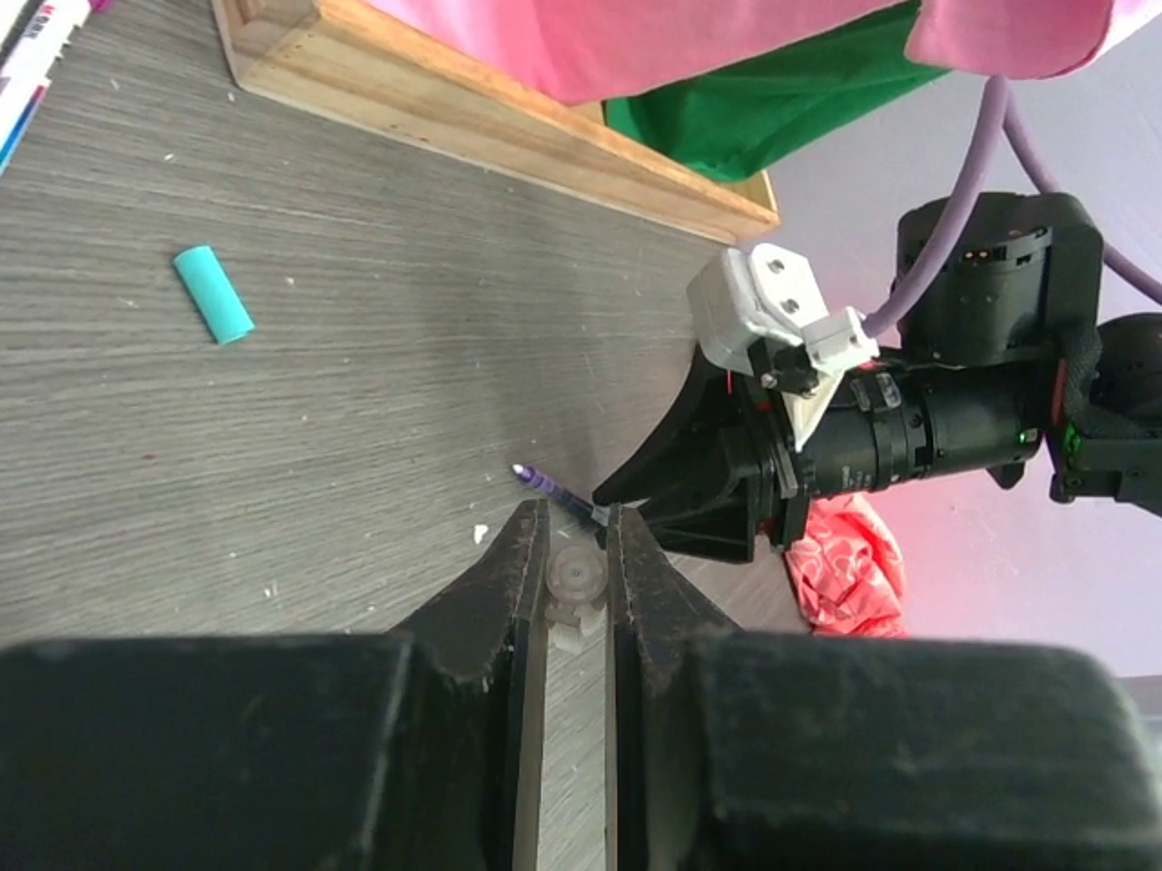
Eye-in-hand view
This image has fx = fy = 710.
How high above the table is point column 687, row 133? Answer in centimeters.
4.9
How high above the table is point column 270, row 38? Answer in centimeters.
2.6
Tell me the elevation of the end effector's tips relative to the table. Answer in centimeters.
13.0
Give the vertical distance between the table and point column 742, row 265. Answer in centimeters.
14.2
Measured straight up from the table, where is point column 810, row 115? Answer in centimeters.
13.5
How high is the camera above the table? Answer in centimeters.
21.3
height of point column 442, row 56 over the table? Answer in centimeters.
5.2
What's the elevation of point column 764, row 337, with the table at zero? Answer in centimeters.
14.6
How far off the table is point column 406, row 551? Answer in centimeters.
0.0
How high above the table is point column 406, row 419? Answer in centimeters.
0.0
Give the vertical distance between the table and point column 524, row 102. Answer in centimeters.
5.2
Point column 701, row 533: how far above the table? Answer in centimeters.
6.6
